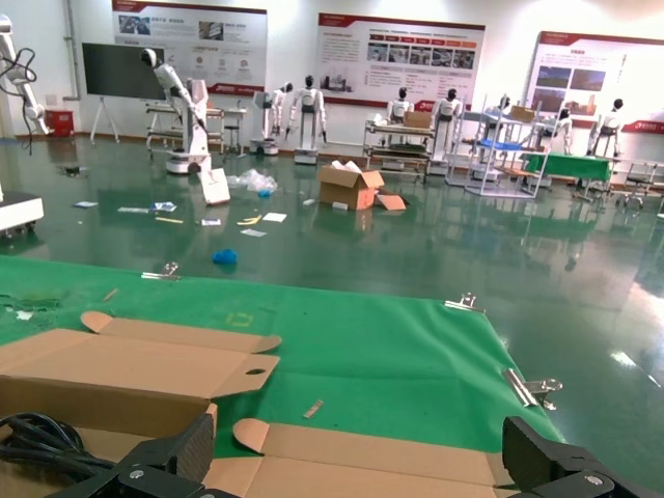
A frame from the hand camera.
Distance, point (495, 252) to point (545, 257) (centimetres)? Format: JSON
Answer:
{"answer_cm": 42.1}
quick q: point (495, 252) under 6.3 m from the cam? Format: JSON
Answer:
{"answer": true}
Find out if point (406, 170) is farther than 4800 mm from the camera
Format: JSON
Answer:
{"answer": true}
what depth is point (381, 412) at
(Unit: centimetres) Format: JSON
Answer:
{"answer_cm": 49.0}
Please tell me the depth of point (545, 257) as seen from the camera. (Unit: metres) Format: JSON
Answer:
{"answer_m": 3.480}
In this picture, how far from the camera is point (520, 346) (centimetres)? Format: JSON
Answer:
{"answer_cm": 214.6}
